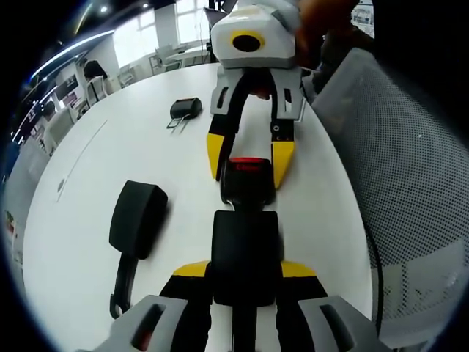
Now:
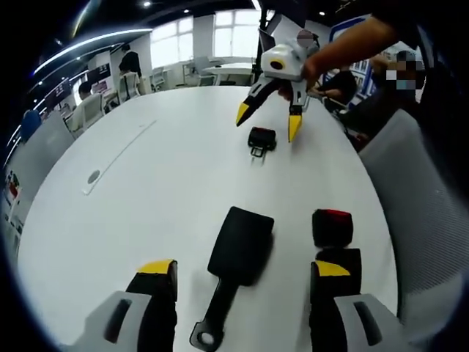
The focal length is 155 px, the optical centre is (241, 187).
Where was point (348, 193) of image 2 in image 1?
hidden
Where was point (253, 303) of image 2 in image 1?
[152, 274]
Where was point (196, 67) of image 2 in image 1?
[161, 57]
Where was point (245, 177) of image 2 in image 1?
[161, 148]
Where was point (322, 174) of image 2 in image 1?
[249, 128]
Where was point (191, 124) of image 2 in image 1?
[133, 113]
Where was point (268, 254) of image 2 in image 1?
[167, 221]
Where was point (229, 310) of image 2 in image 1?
[135, 280]
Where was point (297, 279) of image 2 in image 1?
[196, 249]
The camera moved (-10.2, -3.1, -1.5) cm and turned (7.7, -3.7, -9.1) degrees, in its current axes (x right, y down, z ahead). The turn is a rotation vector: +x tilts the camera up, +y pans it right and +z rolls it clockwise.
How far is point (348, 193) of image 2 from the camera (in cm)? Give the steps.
Match in image 1: hidden, so can't triangulate
Depth by eye ≈ 21.7 cm
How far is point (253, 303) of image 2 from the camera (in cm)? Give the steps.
Match in image 1: (152, 274)
Lens distortion: too large to triangulate
Depth by eye ≈ 12.2 cm
